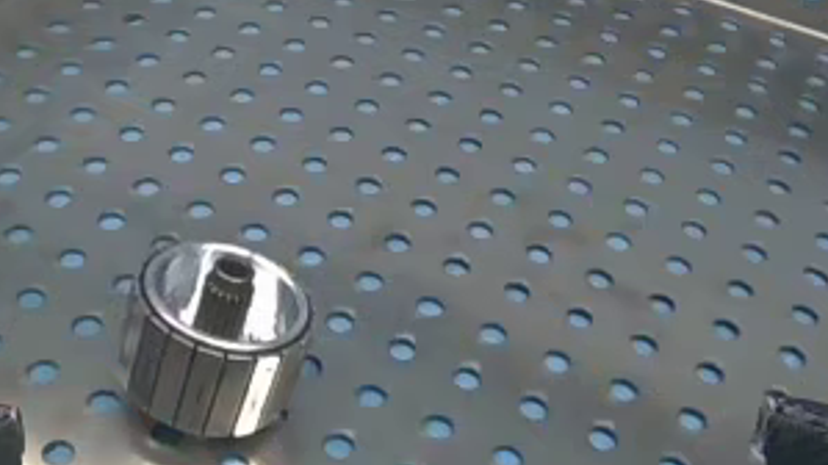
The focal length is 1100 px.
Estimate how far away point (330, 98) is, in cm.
32.7
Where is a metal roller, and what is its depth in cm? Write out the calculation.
Position in the image: (217, 325)
Opposite edges: (195, 436), (233, 246)
Size in pixels = sqrt((233 - 195)^2 + (436 - 246)^2) = 194 px
Physical size: about 4.1 cm
Distance = focal length * physical size / size in pixels = 1100 * 4.1 / 194 = 23.2 cm
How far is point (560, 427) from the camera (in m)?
0.249
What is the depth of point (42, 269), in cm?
26.6
